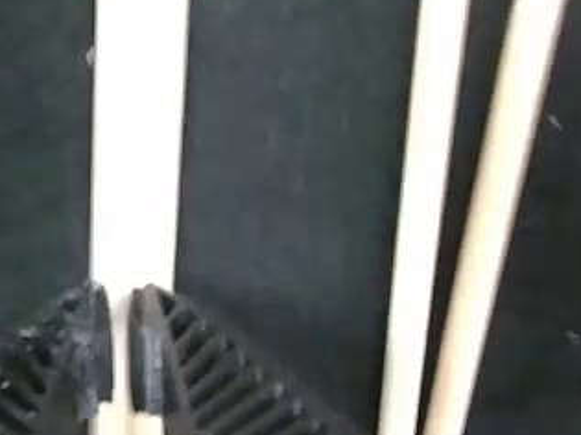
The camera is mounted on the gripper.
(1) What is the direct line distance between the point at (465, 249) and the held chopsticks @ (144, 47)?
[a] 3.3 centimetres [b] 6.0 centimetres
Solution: b
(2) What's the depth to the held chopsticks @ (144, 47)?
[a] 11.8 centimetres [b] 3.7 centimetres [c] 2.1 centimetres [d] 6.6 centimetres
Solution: a
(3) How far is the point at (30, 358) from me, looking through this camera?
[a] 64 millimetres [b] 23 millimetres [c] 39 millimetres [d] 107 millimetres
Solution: d
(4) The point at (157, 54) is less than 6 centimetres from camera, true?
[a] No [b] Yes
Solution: a
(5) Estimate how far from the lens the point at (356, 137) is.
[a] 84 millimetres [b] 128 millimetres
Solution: b
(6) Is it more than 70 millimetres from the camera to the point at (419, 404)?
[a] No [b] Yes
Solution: b
